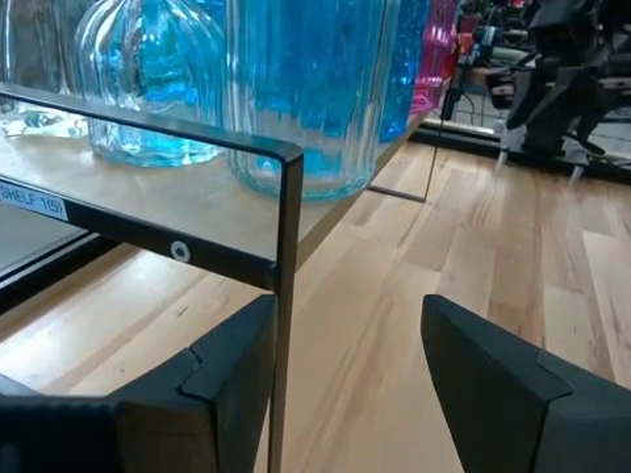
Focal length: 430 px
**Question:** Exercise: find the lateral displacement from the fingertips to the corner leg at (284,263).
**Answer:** For the corner leg at (284,263): 0.020m to the left.

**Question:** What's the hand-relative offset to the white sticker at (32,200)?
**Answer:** Estimate: 0.116m to the left, 0.016m up and 0.056m forward.

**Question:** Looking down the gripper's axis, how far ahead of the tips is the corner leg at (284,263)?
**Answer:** About 0.024m.

